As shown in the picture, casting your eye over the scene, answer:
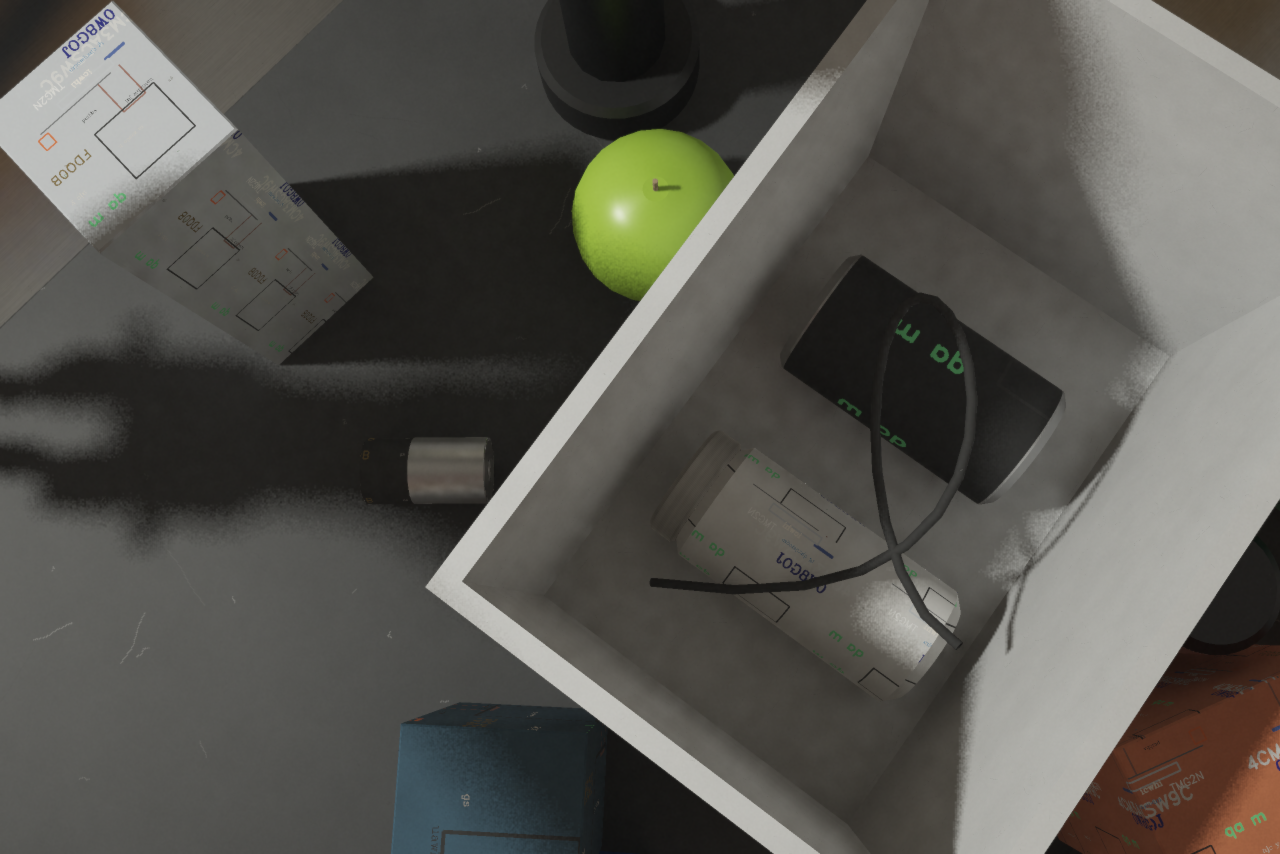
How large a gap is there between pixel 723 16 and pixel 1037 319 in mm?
233

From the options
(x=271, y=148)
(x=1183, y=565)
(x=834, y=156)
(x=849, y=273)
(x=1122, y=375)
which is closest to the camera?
(x=1183, y=565)

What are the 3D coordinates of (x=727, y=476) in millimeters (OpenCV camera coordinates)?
(40, 22, 534)

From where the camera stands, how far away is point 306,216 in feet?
1.705

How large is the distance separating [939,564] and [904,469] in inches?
1.96

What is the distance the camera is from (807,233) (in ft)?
1.962

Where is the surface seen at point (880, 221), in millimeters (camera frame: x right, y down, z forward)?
(125, -107, 612)

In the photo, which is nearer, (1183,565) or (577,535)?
(1183,565)

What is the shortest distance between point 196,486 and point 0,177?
117.0 centimetres

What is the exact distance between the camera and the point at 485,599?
0.373 metres

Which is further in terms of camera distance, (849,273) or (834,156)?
(849,273)

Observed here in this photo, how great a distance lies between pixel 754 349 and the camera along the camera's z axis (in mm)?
604

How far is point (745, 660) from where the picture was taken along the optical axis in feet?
1.899

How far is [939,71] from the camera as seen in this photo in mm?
503

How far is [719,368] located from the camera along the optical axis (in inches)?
23.74

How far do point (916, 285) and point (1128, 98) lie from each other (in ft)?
0.595

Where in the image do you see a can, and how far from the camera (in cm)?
[922, 380], 53.2 cm

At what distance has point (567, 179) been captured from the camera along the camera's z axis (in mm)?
626
